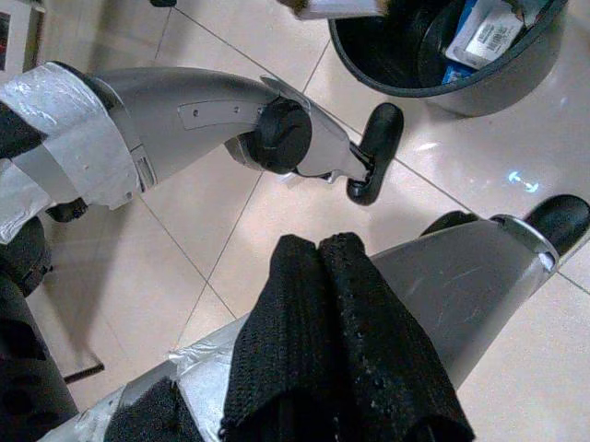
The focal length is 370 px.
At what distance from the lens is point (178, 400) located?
0.096 m

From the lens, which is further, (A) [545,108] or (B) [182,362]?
(A) [545,108]

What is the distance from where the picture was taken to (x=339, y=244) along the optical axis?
3.60 inches

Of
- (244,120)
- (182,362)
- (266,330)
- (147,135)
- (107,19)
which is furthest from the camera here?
(107,19)

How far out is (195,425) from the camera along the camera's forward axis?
90mm

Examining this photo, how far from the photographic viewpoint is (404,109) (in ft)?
2.068

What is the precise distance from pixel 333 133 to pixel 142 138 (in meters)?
0.274

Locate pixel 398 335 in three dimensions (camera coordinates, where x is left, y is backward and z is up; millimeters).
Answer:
(-17, -61, -20)

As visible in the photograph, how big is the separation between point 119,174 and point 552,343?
0.608 metres

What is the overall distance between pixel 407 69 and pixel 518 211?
0.274 m

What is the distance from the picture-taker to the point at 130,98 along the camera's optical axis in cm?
23.8

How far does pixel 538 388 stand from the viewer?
54.8 cm

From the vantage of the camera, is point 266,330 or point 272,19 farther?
point 272,19

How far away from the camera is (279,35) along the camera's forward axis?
0.748m

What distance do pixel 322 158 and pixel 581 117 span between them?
1.178 ft

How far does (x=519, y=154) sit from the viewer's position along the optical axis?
0.545 meters

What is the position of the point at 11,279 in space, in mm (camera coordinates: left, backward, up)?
(209, -271, -47)

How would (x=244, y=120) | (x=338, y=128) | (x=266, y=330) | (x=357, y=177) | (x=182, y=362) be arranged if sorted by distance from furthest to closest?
(x=357, y=177) > (x=338, y=128) > (x=244, y=120) > (x=182, y=362) > (x=266, y=330)

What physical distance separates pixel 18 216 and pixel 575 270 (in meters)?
0.633

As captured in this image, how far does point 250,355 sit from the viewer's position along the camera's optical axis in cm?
6.2

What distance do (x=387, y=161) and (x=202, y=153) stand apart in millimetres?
417

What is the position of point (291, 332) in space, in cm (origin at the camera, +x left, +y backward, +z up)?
(0.1, -6.1, -1.9)

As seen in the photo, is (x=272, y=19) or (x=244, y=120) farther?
(x=272, y=19)
